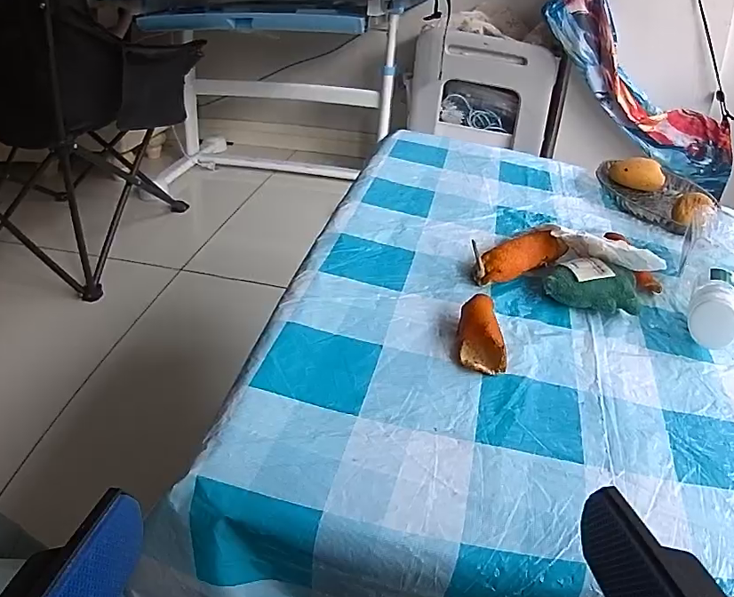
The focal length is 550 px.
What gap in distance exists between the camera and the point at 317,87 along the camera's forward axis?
55.27 inches

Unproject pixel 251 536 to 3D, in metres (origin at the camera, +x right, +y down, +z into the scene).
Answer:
(-0.048, 0.097, 0.206)

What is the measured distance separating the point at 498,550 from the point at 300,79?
1572mm

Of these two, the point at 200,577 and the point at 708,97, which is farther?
the point at 708,97

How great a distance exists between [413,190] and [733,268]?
27.3cm

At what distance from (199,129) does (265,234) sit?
0.691 m

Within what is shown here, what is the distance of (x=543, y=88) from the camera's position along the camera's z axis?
1.257 meters

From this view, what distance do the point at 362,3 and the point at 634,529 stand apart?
3.869 feet

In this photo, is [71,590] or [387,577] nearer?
[71,590]

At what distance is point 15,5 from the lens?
68.2 cm

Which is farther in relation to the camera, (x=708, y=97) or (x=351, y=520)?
(x=708, y=97)

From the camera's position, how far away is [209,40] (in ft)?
5.015

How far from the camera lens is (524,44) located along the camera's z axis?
121.1cm

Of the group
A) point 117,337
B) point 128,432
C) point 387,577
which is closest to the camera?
point 387,577

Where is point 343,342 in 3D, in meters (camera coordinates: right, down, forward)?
(-0.013, 0.024, 0.295)

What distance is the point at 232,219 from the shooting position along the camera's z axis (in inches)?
52.15

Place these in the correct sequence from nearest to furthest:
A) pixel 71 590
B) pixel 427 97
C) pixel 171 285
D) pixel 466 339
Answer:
pixel 71 590 < pixel 466 339 < pixel 171 285 < pixel 427 97

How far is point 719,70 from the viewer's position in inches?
43.14

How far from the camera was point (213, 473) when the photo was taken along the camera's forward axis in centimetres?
21.4

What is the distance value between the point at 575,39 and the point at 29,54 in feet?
3.754

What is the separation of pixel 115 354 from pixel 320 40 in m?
1.082

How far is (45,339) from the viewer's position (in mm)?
906

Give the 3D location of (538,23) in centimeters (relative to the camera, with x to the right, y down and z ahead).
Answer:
(47.1, -76.7, 133.0)
